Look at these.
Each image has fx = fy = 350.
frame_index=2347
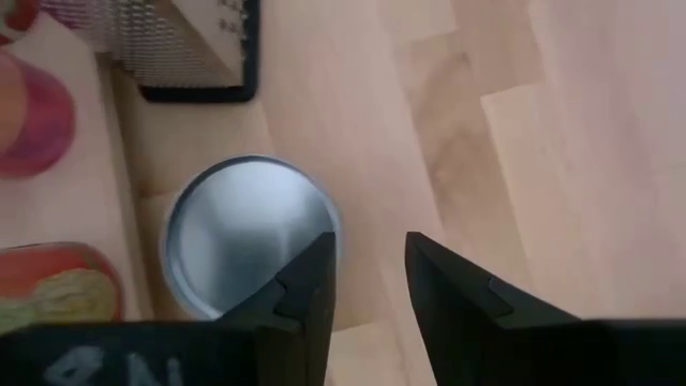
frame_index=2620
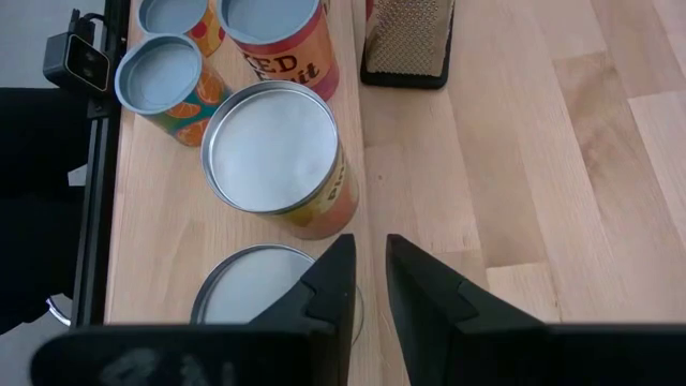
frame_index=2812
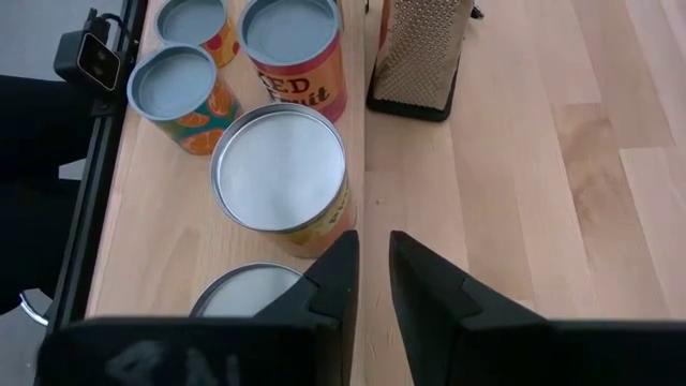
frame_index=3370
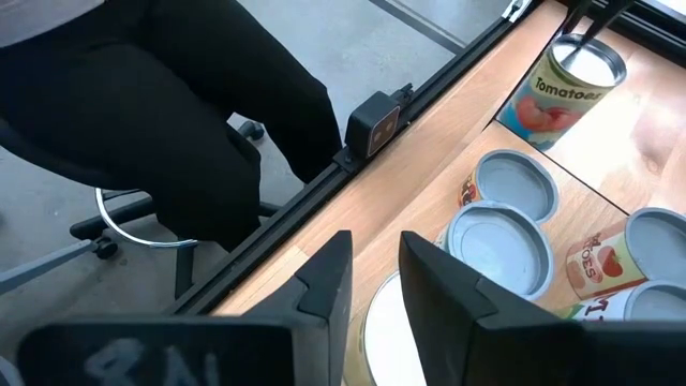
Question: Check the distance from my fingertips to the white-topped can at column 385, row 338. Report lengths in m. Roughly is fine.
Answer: 0.05m

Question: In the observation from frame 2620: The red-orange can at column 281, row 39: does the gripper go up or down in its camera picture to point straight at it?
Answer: Up

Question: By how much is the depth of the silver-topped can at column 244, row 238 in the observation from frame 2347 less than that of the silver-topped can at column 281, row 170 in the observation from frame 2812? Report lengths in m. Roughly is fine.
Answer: 0.04m

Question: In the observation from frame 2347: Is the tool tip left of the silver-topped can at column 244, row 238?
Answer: No

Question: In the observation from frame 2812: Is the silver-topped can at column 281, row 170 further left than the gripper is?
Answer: Yes

